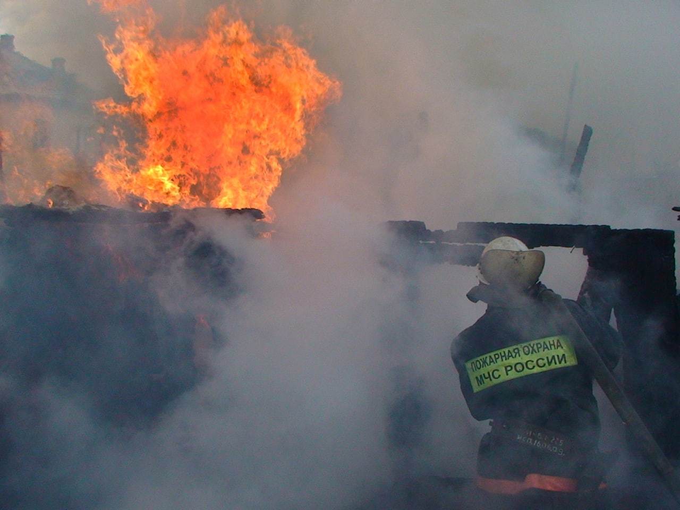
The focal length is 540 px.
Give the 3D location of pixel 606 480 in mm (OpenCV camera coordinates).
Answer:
(1944, 1646, 3941)

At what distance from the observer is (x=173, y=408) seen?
4.62m

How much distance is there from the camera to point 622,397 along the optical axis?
121 inches

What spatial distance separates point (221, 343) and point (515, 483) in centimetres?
282

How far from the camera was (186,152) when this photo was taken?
7090mm

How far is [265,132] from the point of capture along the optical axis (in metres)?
7.33

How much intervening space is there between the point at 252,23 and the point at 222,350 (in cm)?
479

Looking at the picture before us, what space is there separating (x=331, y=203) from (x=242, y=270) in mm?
1629

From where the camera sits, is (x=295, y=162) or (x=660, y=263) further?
(x=295, y=162)

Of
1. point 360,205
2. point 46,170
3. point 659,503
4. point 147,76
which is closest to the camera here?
point 659,503

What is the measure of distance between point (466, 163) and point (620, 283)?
9.06 metres

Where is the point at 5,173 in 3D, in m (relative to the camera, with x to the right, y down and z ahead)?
(-11.69, -2.85, 18.88)

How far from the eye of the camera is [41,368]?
4.38 m

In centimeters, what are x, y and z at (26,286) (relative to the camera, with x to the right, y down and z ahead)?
(-253, 25, 436)

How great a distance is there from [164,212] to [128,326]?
1025mm

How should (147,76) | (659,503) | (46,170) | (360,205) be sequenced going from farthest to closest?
(46,170) → (360,205) → (147,76) → (659,503)

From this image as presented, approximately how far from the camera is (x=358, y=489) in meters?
4.48

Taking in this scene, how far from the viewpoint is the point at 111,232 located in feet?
14.7

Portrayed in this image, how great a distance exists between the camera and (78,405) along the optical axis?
4.45m

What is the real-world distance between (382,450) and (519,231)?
2.29 metres

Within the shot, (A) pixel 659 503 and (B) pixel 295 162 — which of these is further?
(B) pixel 295 162

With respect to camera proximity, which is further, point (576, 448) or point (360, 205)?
point (360, 205)

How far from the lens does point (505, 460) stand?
298 cm
